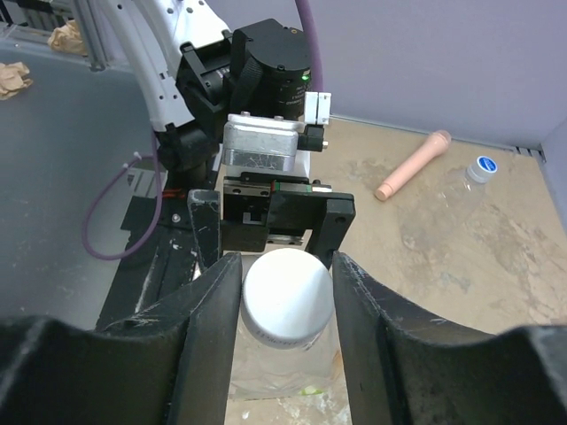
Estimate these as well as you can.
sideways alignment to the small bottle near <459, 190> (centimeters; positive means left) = -24.5
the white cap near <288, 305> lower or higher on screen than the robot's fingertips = lower
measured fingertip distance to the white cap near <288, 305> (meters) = 0.020
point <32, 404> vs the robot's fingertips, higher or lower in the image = lower
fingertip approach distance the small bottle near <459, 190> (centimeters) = 26.9
